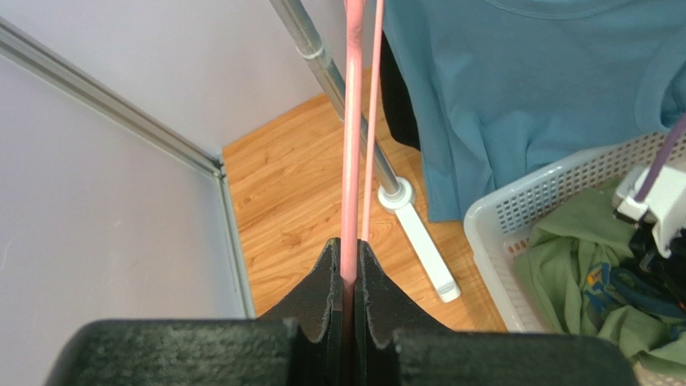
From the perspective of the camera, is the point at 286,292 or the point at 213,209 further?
the point at 213,209

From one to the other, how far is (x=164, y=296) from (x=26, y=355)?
19.9 centimetres

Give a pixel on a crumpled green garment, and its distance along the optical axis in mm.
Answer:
[571, 267], 458 mm

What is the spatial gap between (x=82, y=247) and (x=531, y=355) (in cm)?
57.1

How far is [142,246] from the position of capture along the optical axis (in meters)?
0.578

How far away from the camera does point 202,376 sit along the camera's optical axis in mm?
30

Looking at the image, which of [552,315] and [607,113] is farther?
[552,315]

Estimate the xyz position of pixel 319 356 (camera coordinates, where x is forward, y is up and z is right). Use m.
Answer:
(0.044, -0.019, -0.003)

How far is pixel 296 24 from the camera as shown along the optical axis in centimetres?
28.8

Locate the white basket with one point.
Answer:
[501,213]

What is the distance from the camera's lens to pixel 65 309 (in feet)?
1.407

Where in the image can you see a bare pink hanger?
[352,151]

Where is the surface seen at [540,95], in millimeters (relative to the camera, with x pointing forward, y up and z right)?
(405, 105, 212)

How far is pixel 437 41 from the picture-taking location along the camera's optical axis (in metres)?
0.424

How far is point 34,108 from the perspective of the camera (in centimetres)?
51.3

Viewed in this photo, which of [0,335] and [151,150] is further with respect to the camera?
[151,150]

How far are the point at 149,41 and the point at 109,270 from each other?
343 millimetres

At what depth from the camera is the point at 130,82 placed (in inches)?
25.03

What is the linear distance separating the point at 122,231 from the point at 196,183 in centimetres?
24.5

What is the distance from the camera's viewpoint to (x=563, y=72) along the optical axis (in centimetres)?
35.7
